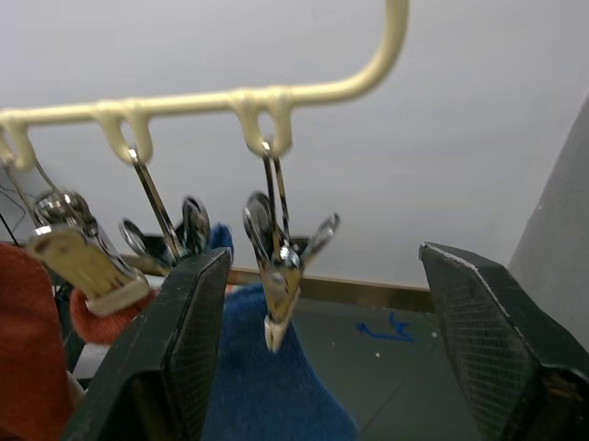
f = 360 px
Between the point at (537, 424) and the point at (282, 112), the one lying at greater depth is the point at (282, 112).
From the lens, the point at (502, 327) is about 0.067 m away.
The picture puts the point at (496, 282) at a depth of 0.073 m.
The camera is separated from the point at (533, 338) by 0.062 m.
